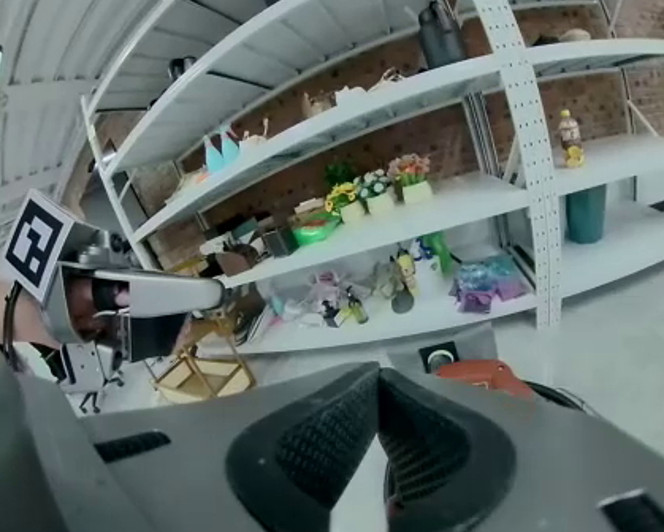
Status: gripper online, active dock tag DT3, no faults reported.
[request] Which one is deeper in the image, the spot at pixel 452,73 or the spot at pixel 539,203?
[reply] spot at pixel 539,203
[request] What's the distance to the spot at pixel 538,103 from the camera position? In millimeters, please. Roughly is fine. Digits only.
[reply] 431
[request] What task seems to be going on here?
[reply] Grippers are being held near shelves of assorted items, perhaps to pick something up, but the exact task isn't clear.
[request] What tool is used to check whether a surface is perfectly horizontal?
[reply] A spirit level
[request] In this picture, how far from the camera is the spot at 482,379? In millimeters, please. Roughly is fine. Digits only.
[reply] 357
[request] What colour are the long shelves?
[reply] White
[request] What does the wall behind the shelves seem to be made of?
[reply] Brick
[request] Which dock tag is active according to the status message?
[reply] The active dock tag is DT3.
